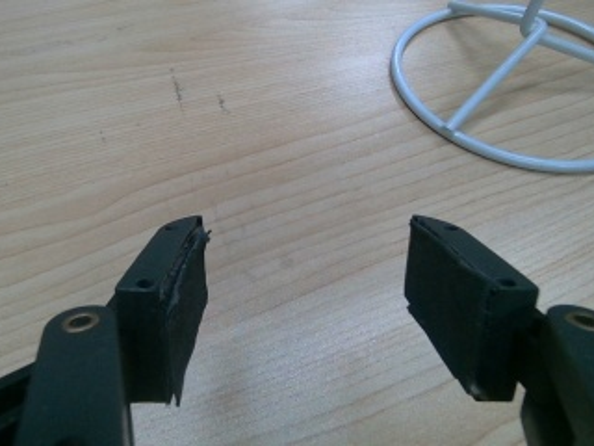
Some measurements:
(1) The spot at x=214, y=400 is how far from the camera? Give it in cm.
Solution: Estimated at 12.9 cm.
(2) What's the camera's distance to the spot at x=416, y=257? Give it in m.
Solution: 0.099 m from the camera.
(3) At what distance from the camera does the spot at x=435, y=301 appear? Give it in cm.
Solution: Roughly 9.1 cm from the viewpoint.
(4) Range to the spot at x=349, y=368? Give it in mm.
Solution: 138 mm from the camera.
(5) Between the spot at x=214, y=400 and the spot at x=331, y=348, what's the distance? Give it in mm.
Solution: ~43 mm
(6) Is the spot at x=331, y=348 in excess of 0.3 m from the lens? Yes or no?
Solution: no
